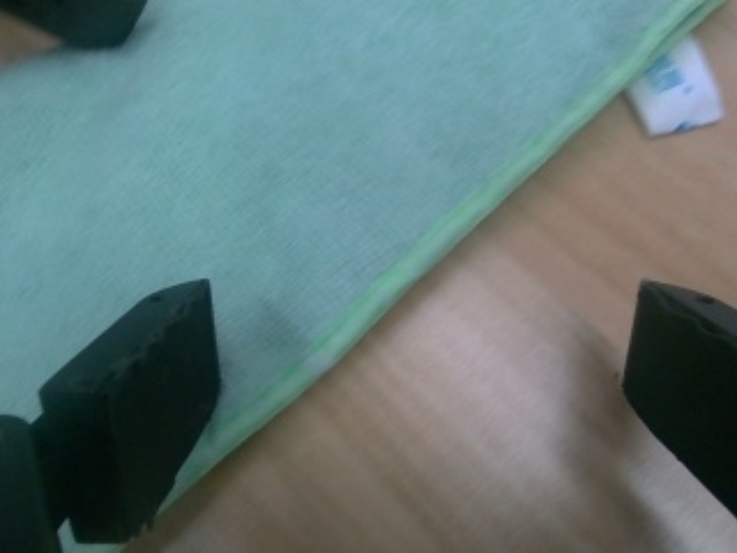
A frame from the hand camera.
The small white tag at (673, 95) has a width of 21 millimeters.
